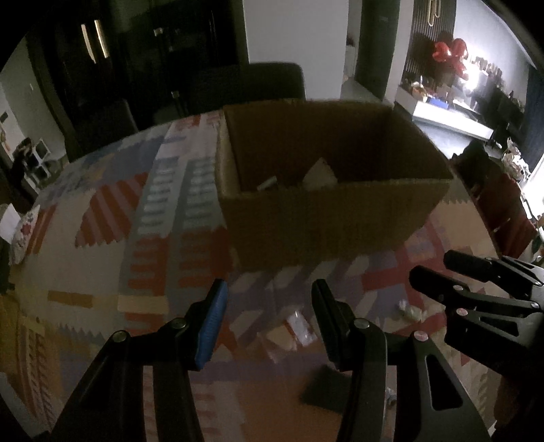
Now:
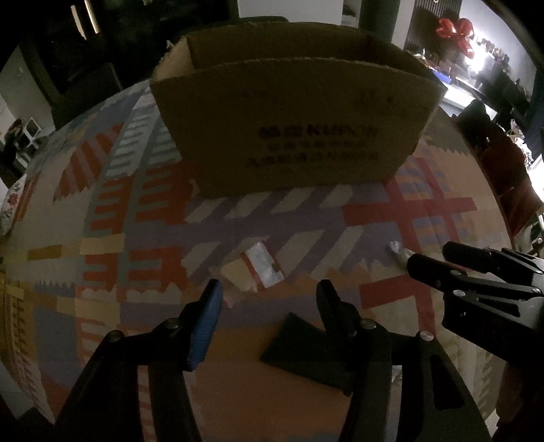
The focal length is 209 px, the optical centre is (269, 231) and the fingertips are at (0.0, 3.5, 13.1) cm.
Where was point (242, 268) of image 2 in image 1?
[284, 333]
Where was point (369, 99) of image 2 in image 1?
[394, 203]
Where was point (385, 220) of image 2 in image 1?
[395, 283]
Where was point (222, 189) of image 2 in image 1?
[261, 263]
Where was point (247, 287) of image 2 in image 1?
[289, 347]
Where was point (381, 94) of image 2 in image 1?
[403, 198]
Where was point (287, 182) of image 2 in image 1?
[316, 257]
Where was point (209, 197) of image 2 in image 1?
[249, 270]
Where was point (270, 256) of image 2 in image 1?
[306, 322]
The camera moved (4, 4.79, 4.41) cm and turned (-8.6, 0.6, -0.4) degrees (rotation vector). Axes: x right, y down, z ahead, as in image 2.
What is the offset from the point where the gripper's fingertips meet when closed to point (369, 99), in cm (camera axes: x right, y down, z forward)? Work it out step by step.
Match in image 1: (394, 203)
Lens distortion: too large to triangulate
Depth by eye: about 11.8 cm
Right of the camera: about 7.3 cm
Down from the camera: about -9.7 cm
Offset = (right, down, depth) - fingertips = (7.3, -9.7, 11.8) - (0.0, 3.5, 13.1) = (7.3, -13.2, -1.3) cm
Between the fingers? no
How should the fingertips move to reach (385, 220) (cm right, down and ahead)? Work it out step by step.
Match in image 1: (395, 283)
Lens distortion: too large to triangulate
Depth by eye: about 21.4 cm
Right of the camera: about 13.4 cm
Down from the camera: about -1.2 cm
Offset = (right, down, depth) - fingertips = (13.4, -1.2, 21.4) - (0.0, 3.5, 13.1) = (13.4, -4.7, 8.3) cm
Between the fingers? no
